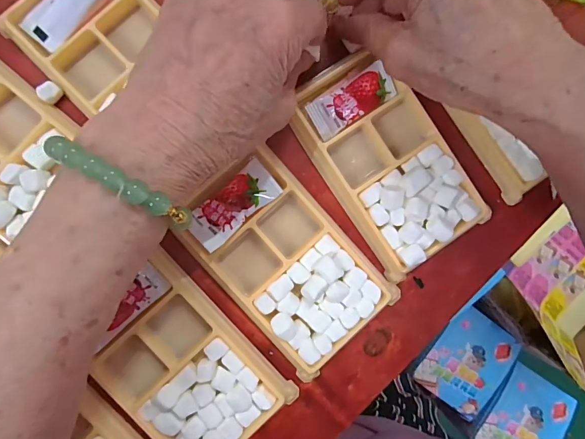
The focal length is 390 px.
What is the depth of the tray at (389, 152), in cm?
24.0
